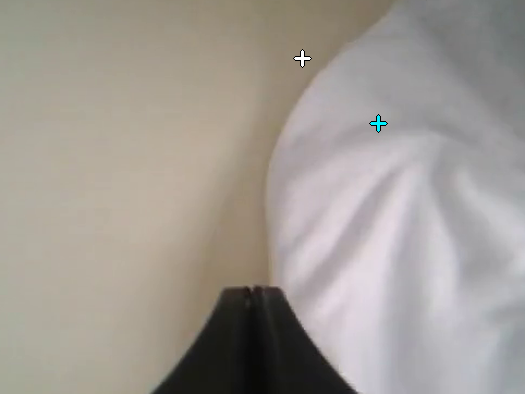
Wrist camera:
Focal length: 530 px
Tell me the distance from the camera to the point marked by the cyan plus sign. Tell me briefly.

About 24.9 centimetres.

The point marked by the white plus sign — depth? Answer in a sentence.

It's 24.8 centimetres away.

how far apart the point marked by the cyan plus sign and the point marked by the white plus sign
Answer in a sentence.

That's roughly 4.7 centimetres.

